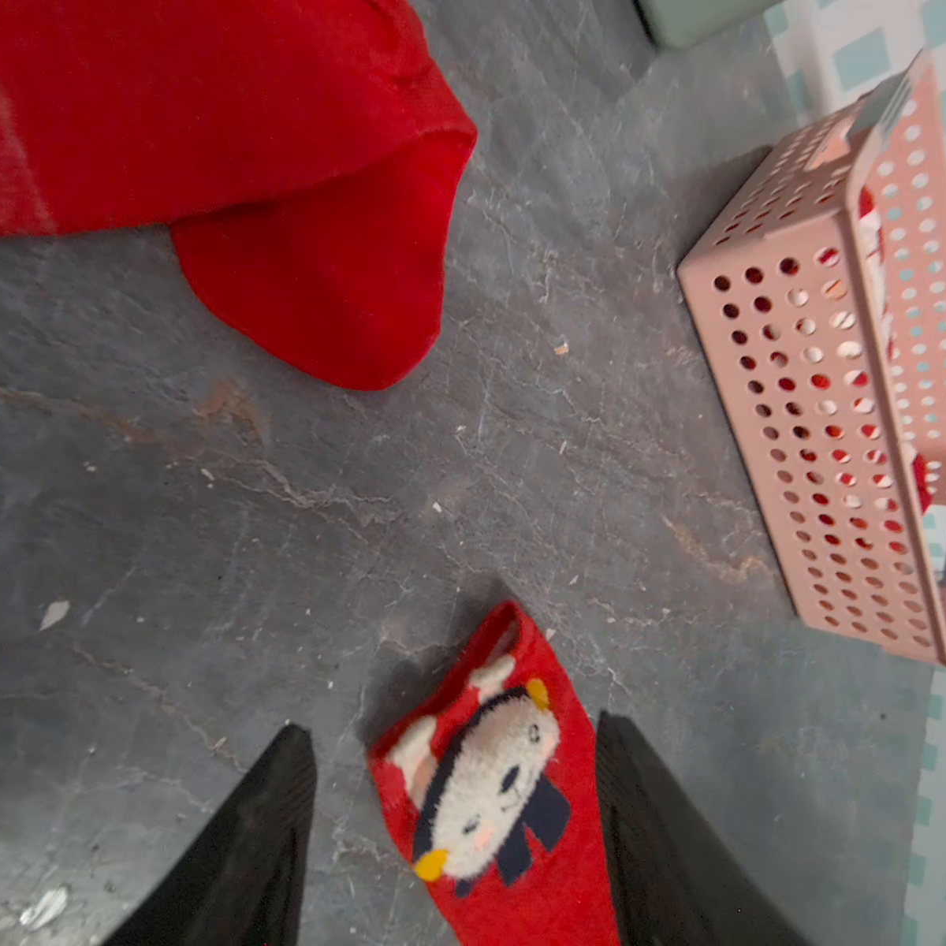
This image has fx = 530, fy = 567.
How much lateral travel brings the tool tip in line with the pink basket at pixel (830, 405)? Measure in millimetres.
right: 193 millimetres
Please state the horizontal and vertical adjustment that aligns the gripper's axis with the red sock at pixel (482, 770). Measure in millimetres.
right: 10 millimetres and down: 67 millimetres
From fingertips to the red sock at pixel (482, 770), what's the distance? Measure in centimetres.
8.1 centimetres
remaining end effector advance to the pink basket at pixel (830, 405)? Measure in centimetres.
18.9 centimetres
